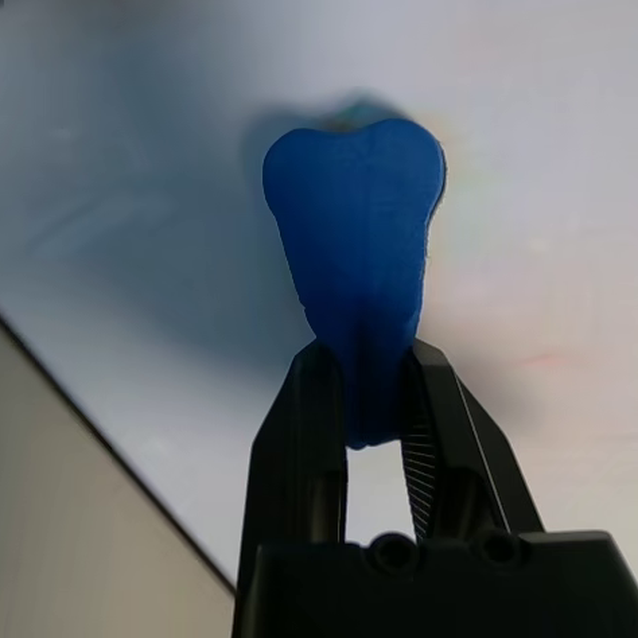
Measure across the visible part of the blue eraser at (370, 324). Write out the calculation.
Physical size ≈ 7.1 cm
Opposite edges: (349, 132), (384, 442)
Apparent size = √((384 − 349)² + (442 − 132)²) = 312 px
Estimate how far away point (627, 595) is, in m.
0.064
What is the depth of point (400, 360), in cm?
12.1
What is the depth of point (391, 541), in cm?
6.7
